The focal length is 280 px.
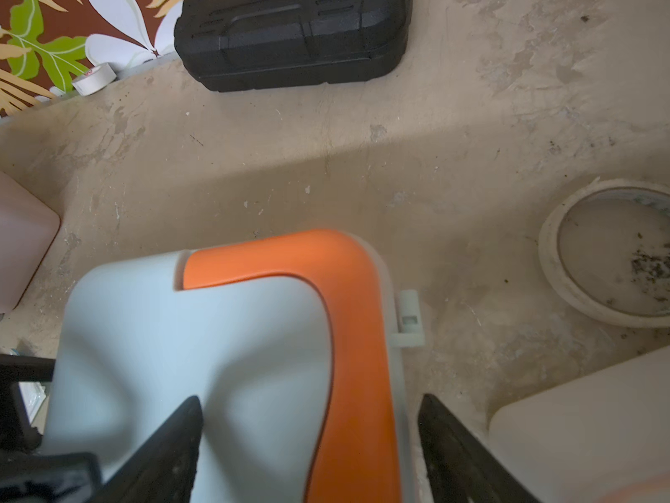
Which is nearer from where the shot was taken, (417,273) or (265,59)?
(417,273)

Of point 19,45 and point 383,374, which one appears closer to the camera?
point 383,374

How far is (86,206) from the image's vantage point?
0.36 m

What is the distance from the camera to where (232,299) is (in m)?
0.10

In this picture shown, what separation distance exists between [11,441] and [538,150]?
0.39 meters

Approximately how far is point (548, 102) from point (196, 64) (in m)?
0.34

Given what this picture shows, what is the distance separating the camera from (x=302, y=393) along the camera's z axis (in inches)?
3.48

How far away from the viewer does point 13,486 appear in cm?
7.1

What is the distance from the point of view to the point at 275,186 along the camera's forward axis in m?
0.29

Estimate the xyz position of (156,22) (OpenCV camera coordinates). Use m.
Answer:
(-0.261, -0.310, 0.385)

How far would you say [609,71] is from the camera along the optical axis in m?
0.25

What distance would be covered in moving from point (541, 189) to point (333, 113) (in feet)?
0.64

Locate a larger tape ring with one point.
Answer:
(627, 252)

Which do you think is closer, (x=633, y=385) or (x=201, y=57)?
(x=633, y=385)

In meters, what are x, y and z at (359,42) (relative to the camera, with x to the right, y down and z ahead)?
(0.020, -0.171, 0.252)

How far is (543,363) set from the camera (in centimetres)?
21.0

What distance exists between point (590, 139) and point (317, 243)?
0.26m

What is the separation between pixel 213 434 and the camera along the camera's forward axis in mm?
92
